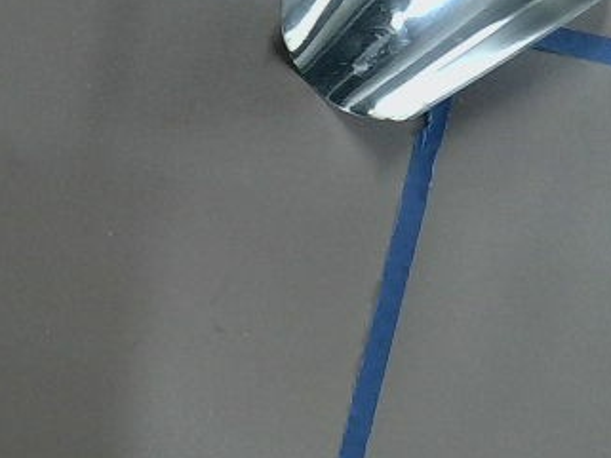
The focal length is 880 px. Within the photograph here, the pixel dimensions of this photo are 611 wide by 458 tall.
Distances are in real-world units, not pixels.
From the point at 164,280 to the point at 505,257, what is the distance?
0.135 metres

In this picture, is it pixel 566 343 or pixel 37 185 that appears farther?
pixel 566 343

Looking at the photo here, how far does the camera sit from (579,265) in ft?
1.186

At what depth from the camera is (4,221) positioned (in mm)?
339

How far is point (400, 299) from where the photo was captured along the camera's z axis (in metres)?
0.355

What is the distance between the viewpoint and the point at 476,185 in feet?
1.169

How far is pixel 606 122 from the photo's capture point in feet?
1.180

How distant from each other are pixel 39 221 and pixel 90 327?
0.047m

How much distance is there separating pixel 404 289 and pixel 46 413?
0.152m

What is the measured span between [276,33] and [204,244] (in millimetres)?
87

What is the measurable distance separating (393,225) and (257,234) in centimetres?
5.3

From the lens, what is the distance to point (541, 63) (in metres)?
0.356

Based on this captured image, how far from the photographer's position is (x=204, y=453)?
35.1 cm

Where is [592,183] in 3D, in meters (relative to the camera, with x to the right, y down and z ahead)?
(0.111, -0.018, 0.360)

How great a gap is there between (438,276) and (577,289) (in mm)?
55

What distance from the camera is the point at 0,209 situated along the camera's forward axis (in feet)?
1.112

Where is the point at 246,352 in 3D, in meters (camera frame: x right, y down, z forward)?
(-0.024, 0.050, 0.351)

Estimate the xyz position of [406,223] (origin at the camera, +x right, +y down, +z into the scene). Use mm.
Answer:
(39, -2, 354)

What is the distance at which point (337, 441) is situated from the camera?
1.166ft
